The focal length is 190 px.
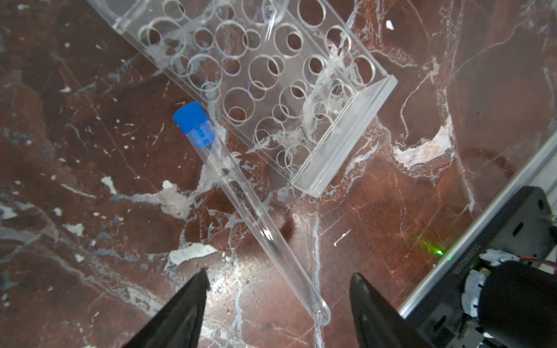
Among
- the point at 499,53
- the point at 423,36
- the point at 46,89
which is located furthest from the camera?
the point at 499,53

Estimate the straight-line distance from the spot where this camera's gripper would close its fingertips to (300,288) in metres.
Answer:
0.058

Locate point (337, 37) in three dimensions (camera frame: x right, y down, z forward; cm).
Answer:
(4.1, -8.7, 13.4)

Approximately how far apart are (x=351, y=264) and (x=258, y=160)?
0.343 feet

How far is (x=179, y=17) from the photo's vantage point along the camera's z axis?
10.9 cm

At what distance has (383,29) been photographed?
5.60 inches

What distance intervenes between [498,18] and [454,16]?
0.167ft

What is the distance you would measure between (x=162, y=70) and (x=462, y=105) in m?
0.230

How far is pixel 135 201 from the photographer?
112mm

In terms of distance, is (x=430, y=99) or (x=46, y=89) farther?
(x=430, y=99)

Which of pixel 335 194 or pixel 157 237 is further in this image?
pixel 335 194

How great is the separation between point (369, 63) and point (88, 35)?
0.170m

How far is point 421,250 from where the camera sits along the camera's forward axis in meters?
0.168

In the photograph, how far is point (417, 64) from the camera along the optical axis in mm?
152

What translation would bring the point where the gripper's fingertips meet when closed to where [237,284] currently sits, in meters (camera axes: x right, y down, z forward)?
(-0.026, 0.019, 0.037)

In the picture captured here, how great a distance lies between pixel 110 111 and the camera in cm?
10.6

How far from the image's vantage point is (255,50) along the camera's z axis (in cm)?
12.0

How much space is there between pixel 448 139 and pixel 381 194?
0.077 m

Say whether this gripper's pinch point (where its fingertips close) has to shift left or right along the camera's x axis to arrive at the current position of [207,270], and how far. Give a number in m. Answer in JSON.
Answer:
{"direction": "left", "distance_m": 0.044}

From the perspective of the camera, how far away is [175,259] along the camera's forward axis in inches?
4.73

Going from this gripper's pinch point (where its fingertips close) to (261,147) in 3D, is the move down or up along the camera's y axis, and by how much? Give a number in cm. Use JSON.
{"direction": "up", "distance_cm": 6.6}

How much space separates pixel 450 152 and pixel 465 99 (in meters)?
0.044

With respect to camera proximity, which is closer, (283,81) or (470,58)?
(283,81)

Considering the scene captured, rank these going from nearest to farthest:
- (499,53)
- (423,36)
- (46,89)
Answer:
1. (46,89)
2. (423,36)
3. (499,53)

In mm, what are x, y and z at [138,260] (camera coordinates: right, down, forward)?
(-82, 48, 115)

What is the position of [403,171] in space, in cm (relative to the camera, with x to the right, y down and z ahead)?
(10.1, -0.1, 15.7)

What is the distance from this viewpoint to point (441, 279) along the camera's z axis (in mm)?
170
